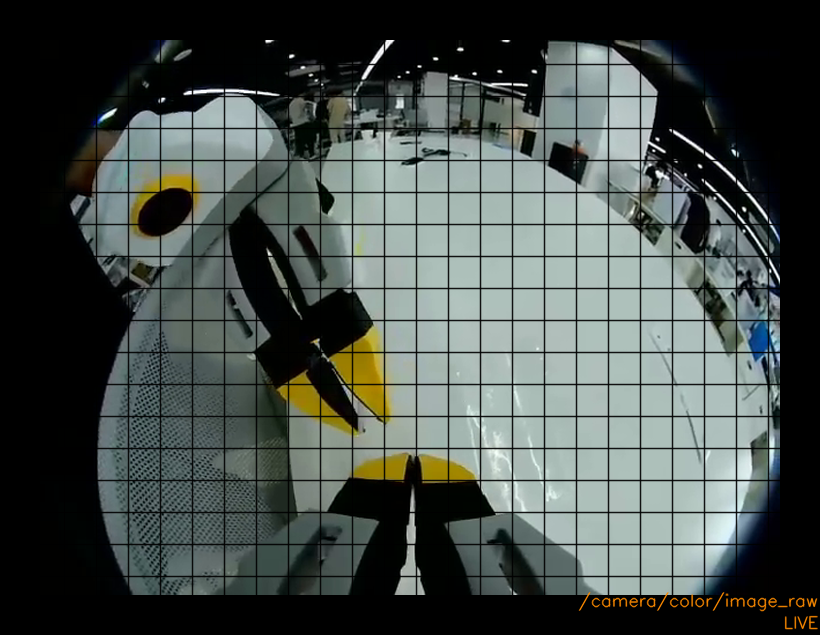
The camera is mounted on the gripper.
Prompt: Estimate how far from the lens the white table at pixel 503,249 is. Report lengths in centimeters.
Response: 38.3

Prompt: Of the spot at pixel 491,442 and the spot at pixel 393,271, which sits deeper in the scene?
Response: spot at pixel 393,271

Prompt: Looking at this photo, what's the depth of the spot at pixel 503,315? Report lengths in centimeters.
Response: 29.4

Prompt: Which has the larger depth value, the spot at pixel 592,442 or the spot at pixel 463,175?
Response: spot at pixel 463,175

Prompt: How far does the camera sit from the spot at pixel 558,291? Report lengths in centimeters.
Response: 32.9

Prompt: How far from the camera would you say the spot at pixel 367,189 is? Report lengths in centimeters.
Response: 53.4

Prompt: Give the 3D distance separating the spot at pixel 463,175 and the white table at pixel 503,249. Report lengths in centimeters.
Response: 43.1

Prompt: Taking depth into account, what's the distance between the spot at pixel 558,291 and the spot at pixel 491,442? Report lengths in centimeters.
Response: 26.4

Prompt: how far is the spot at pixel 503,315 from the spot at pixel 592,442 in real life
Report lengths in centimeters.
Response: 19.4

